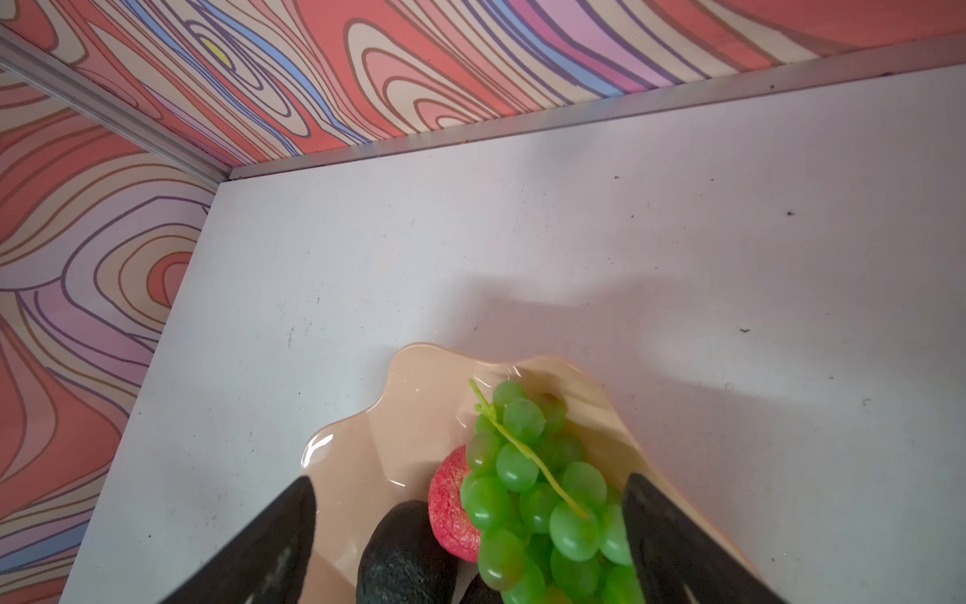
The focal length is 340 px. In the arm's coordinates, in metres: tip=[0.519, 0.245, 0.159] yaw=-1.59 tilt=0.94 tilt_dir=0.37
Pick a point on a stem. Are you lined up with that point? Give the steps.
Stem: pixel (527, 454)
Where the gripper would land, going straight down: (533, 473)
Error right in the image: about -0.002 m
Error up in the image: about 0.007 m
Image right, in the arm's axes = (cos(yaw), sin(yaw)) = (cos(-1.59), sin(-1.59)) = (-0.019, -1.000)
Image up, in the arm's axes = (-sin(yaw), cos(yaw)) = (1.000, -0.019)
Move = error right * image right + error up * image up = -0.002 * (-0.019, -1.000) + 0.007 * (1.000, -0.019) = (0.007, 0.002) m
Goal = tip + move = (0.519, 0.245) + (0.007, 0.002) = (0.526, 0.247) m
Distance to move = sqrt(0.007^2 + 0.002^2) = 0.007 m
Lined up (within 0.02 m)? 0.007 < 0.02, so yes
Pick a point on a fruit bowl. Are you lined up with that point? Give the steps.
Fruit bowl: pixel (418, 360)
Where the gripper would land, going straight down: (533, 473)
Error right in the image: about -0.077 m
Error up in the image: about 0.060 m
Image right, in the arm's axes = (cos(yaw), sin(yaw)) = (cos(-1.59), sin(-1.59)) = (-0.019, -1.000)
Image up, in the arm's axes = (-sin(yaw), cos(yaw)) = (1.000, -0.019)
Move = error right * image right + error up * image up = -0.077 * (-0.019, -1.000) + 0.060 * (1.000, -0.019) = (0.061, 0.076) m
Goal = tip + move = (0.519, 0.245) + (0.061, 0.076) = (0.580, 0.321) m
Distance to move = sqrt(0.061^2 + 0.076^2) = 0.097 m
Lined up (within 0.02 m)? 0.097 >= 0.02, so no
